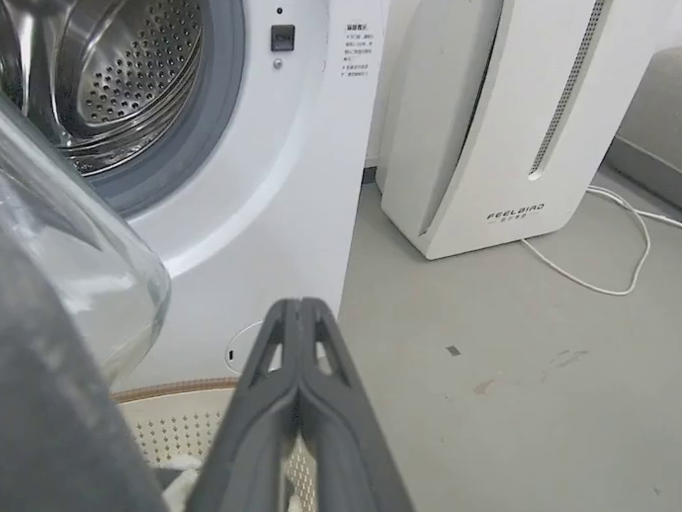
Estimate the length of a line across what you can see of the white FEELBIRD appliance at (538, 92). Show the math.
Physical size ≈ 42.3 cm
Endpoints: (402, 52), (621, 117)
Apparent size = sqrt((621 - 402)^2 + (117 - 52)^2) = 228 px
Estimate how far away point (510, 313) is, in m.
0.892
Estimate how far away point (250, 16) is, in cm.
41.2
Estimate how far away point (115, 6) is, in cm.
67.3
